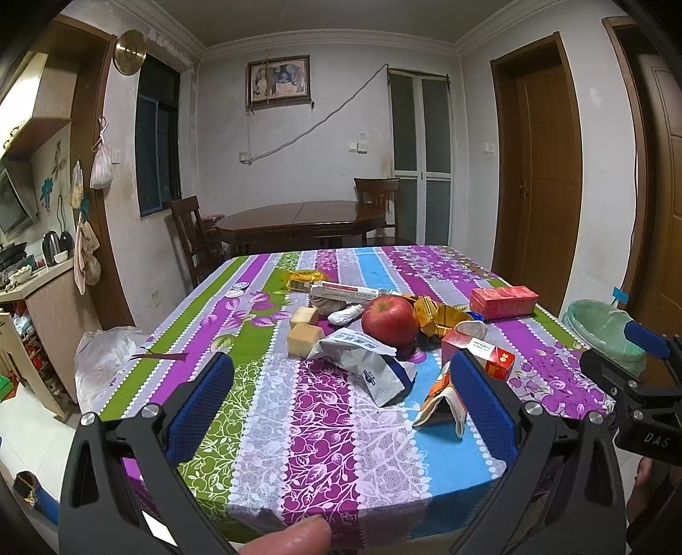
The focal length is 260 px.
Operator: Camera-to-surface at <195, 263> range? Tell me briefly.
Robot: Roughly 2.01 meters from the viewpoint.
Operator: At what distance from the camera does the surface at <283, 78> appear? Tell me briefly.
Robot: That's 1.82 meters.
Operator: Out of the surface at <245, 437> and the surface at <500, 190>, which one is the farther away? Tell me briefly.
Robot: The surface at <500, 190> is farther.
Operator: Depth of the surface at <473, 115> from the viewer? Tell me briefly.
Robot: Its depth is about 1.96 meters.
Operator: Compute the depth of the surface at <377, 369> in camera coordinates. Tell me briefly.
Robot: I'd estimate 0.27 meters.
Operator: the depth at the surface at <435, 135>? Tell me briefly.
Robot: Its depth is about 2.23 meters.
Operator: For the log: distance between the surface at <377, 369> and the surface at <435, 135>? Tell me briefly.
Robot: I'd say 2.67 meters.
